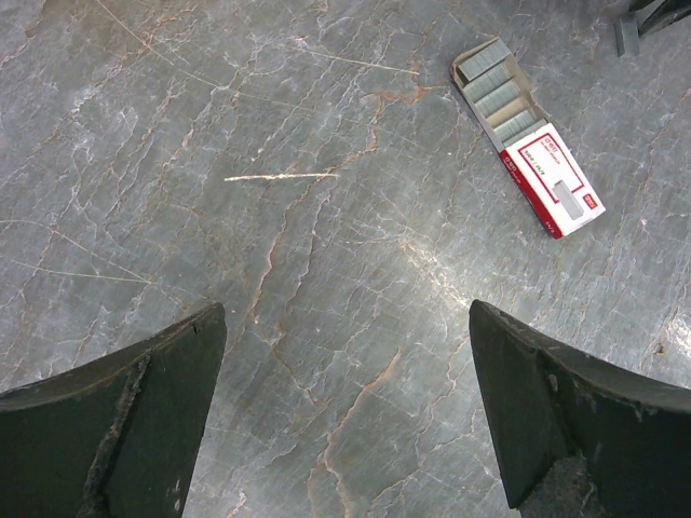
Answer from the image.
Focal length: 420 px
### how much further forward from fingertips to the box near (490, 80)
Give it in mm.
197 mm

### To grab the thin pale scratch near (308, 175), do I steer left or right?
left

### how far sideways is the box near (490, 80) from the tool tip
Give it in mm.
98 mm right

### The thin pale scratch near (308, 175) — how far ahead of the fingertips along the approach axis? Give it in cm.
13.0 cm

